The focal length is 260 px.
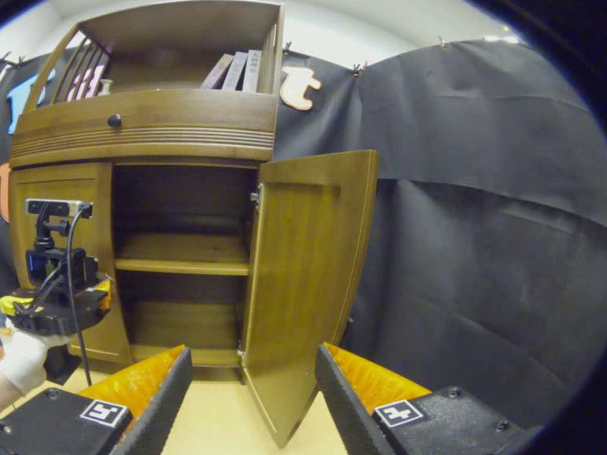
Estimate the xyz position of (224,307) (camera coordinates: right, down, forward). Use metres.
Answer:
(-0.260, 0.306, 0.774)

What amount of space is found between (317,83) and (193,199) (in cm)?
85.5

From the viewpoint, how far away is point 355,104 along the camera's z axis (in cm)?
112.3

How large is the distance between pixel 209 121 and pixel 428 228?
28.89 inches

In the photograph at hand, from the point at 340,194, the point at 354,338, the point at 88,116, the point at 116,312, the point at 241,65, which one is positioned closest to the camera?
the point at 340,194

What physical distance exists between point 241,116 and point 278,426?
0.603 meters

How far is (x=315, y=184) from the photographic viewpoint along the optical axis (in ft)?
0.809

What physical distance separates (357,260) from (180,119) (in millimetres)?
381

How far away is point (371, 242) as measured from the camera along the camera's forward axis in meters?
1.104

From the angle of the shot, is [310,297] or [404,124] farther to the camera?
[404,124]

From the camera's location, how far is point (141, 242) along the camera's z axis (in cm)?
53.8

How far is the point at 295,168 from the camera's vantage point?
0.947 feet

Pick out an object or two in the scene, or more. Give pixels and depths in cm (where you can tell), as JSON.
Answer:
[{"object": "small dark knob", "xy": [114, 120], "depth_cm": 29.7}, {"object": "pale floor", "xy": [220, 443]}]

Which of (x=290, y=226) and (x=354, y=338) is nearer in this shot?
(x=290, y=226)

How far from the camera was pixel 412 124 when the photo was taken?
820 mm

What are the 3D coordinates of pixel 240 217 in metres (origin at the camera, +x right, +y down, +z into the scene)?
(-0.206, -0.039, 0.806)

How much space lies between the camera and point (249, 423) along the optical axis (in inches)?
15.12

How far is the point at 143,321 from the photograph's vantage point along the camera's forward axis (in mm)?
578
